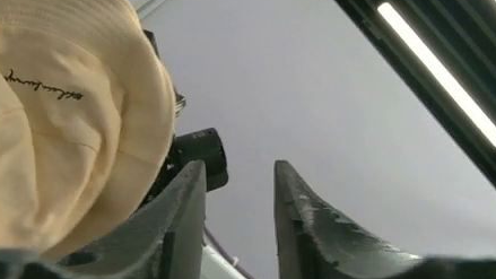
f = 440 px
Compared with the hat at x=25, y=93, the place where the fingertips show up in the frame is lower.
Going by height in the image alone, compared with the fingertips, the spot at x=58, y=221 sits lower.
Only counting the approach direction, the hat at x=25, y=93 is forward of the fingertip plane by 14 centimeters.
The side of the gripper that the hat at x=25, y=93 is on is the left.
